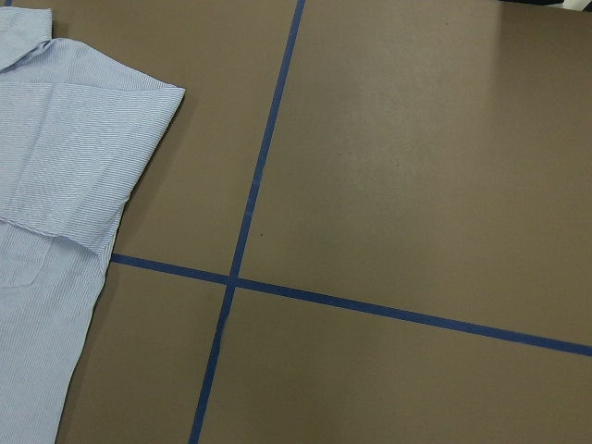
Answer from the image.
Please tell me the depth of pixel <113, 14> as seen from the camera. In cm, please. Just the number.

56.8

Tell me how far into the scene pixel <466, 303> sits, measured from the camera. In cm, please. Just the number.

44.7

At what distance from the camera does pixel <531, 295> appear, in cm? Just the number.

44.5

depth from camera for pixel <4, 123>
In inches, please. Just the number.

21.2

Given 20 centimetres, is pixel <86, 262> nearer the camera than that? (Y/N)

N

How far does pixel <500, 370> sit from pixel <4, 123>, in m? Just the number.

0.646

